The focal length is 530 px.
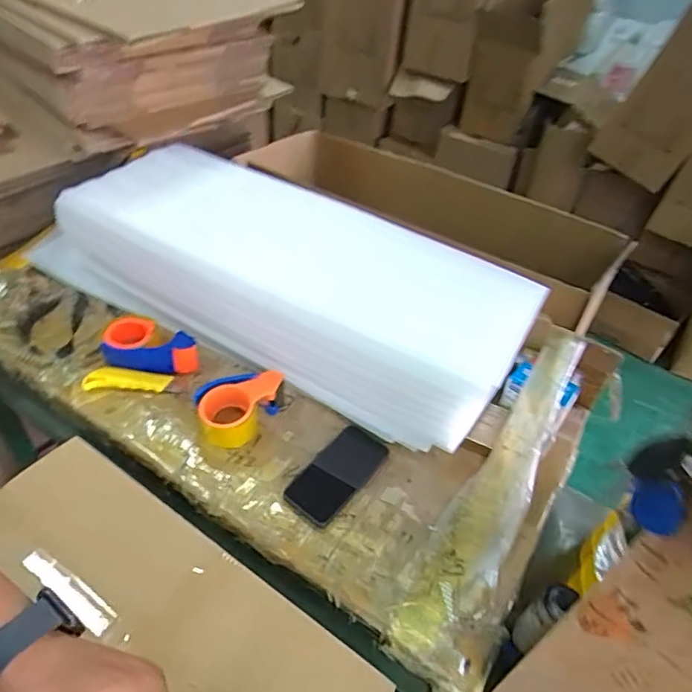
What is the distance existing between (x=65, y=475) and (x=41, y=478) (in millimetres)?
29

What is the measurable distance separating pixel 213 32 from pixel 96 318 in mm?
616

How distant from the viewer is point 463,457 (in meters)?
0.815

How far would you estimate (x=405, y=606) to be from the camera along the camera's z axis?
645mm

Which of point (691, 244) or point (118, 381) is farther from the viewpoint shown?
point (691, 244)

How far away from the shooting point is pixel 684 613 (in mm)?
378

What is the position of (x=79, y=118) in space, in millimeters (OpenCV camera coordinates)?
(-506, -431, 1013)

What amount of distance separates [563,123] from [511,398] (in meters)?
1.527

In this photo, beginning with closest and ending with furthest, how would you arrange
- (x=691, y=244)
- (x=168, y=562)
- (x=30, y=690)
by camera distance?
(x=30, y=690) → (x=168, y=562) → (x=691, y=244)

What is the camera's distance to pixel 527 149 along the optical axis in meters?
2.119

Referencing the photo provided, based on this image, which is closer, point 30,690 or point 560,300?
point 30,690

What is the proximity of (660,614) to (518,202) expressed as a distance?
892 mm

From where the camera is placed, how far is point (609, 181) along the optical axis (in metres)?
1.991

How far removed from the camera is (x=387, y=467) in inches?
31.00

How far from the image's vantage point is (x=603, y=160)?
1.926 meters

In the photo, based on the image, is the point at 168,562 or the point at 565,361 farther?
the point at 565,361

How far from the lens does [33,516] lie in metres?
0.661

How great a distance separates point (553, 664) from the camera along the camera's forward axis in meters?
0.503

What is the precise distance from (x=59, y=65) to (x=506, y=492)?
0.978 metres

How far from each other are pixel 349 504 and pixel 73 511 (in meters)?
0.360

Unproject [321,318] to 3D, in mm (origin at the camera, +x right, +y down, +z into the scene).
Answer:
(-34, -38, 733)

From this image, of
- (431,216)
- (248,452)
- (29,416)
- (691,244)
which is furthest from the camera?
(691,244)

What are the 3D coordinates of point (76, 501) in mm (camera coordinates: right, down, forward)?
(-350, 202, 693)
